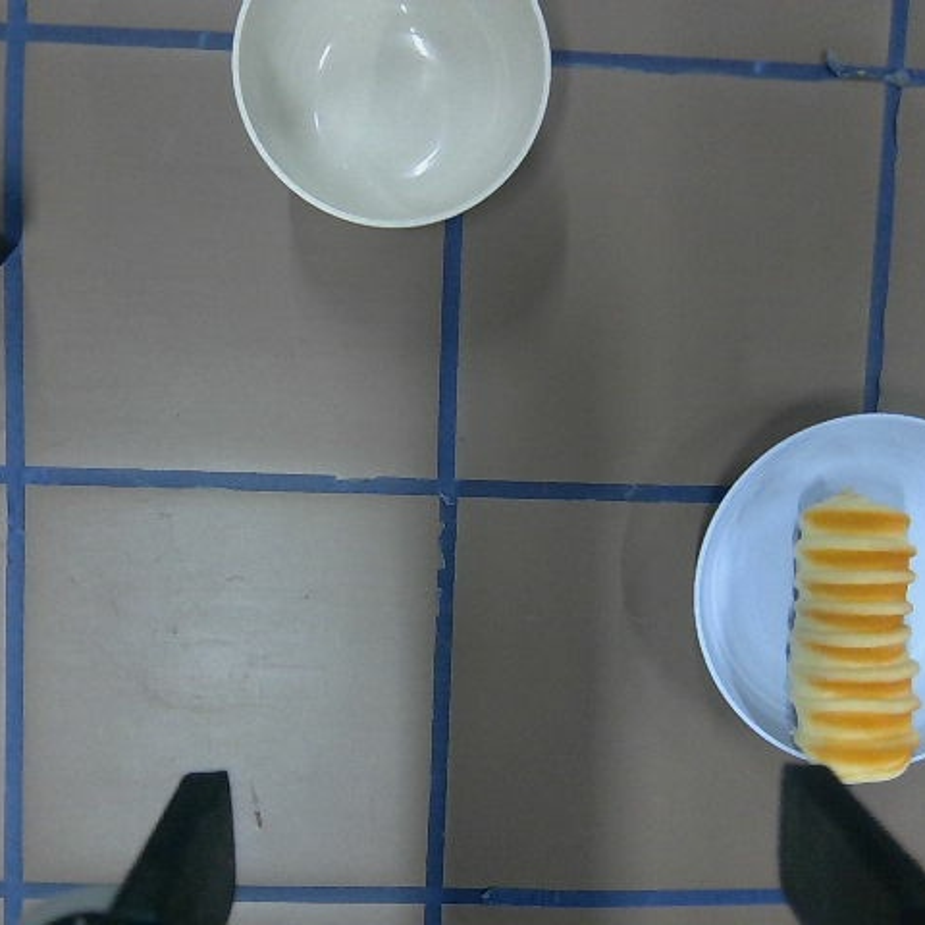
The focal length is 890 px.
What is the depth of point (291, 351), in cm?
49.9
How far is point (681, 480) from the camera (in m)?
0.514
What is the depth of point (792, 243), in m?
0.507
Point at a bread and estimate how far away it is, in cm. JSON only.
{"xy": [852, 665], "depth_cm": 47.0}
